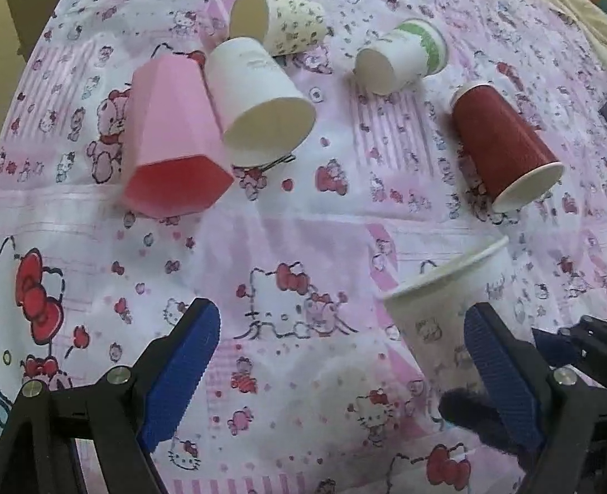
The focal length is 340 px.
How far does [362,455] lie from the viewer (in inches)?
7.28

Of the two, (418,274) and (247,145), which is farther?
(418,274)

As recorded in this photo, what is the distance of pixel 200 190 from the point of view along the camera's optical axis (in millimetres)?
194

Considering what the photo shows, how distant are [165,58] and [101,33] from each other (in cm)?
13.1

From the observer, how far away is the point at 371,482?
184 mm

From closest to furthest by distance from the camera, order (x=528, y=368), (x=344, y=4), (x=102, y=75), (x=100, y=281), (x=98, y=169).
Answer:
1. (x=528, y=368)
2. (x=100, y=281)
3. (x=98, y=169)
4. (x=102, y=75)
5. (x=344, y=4)

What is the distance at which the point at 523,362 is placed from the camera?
0.250ft

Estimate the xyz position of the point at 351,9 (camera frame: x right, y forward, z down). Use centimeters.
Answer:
(5.5, 36.3, -30.3)

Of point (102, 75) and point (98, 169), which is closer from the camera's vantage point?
point (98, 169)

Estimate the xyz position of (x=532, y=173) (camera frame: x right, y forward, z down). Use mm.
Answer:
(199, 246, -61)

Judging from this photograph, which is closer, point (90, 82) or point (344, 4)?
point (90, 82)

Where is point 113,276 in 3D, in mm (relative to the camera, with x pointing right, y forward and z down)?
(-117, 188, 21)

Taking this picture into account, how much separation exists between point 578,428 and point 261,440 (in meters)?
0.17

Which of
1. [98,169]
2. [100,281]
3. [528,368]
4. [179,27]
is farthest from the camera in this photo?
[179,27]

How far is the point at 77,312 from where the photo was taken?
6.69 inches

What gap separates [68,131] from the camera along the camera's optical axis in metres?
0.21

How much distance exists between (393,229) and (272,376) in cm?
14.9

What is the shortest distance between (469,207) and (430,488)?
0.25 metres

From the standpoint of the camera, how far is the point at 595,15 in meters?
0.60

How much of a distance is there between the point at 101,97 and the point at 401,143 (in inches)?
10.58

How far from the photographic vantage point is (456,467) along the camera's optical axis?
7.91 inches

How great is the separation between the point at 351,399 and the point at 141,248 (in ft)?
0.53

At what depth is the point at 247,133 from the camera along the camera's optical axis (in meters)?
0.22
